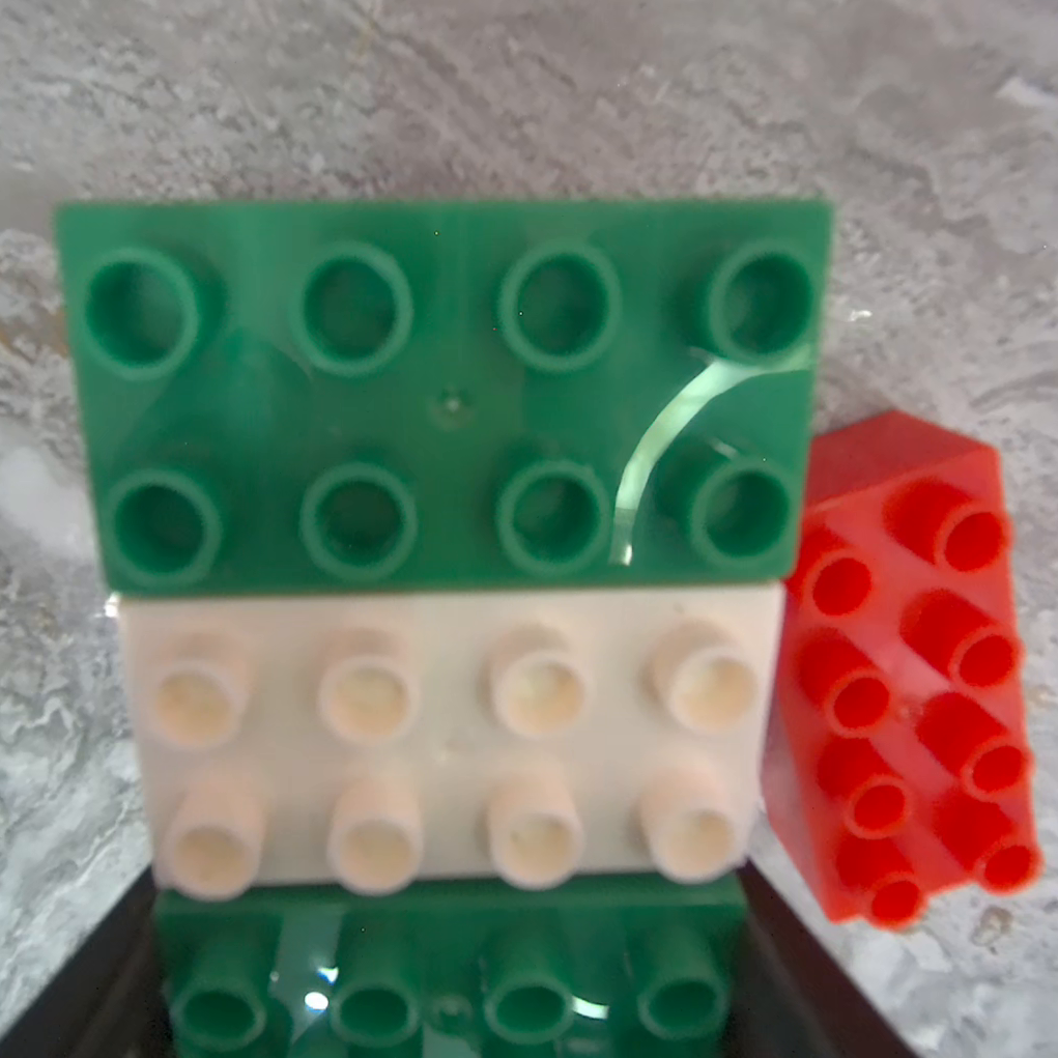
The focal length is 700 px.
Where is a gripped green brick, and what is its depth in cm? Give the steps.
Position in the image: (465, 989)
Opposite edges: (170, 1005), (731, 986)
Size in pixels = sqrt((731 - 170)^2 + (1005 - 986)^2) = 561 px
True size ≈ 5.9 cm
Depth = focal length * true size / size in pixels = 700 * 5.9 / 561 = 7.4 cm
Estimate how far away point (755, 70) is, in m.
0.089
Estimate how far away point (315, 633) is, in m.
0.065
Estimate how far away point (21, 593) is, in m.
0.105
